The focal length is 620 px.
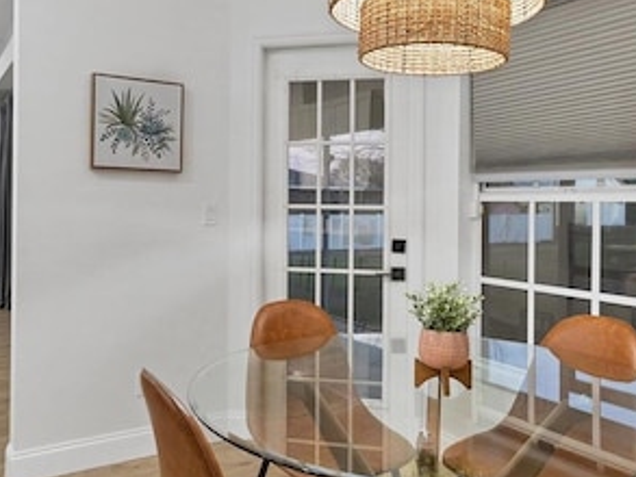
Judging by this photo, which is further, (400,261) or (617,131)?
(400,261)

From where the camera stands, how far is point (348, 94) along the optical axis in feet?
10.3

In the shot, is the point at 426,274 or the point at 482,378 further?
the point at 426,274

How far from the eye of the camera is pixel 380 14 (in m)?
1.68

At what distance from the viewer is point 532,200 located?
8.78ft

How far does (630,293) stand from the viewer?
2.31m

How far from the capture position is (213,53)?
307 cm

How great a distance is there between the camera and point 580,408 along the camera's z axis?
1667mm

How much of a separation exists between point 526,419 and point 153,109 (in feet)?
6.97

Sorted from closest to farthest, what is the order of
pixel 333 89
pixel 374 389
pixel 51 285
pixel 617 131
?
1. pixel 374 389
2. pixel 617 131
3. pixel 51 285
4. pixel 333 89

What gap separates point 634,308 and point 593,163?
0.54 meters

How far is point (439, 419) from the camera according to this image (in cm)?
154

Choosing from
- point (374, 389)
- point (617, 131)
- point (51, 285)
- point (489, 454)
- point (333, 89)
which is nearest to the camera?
point (489, 454)

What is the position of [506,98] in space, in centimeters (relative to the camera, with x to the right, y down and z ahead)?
(79, -60, 263)

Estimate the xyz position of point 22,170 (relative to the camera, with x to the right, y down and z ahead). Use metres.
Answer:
(-1.28, -0.30, 2.59)

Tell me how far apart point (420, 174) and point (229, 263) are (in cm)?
105

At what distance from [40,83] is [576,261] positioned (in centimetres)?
236

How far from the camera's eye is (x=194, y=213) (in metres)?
3.05

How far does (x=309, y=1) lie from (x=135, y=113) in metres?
1.02

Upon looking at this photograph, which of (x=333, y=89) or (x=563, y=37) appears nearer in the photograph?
(x=563, y=37)

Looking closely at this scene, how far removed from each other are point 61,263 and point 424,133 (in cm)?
177

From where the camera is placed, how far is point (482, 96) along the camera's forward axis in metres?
2.74

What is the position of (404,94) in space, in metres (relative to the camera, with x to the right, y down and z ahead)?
(0.41, -0.70, 2.99)
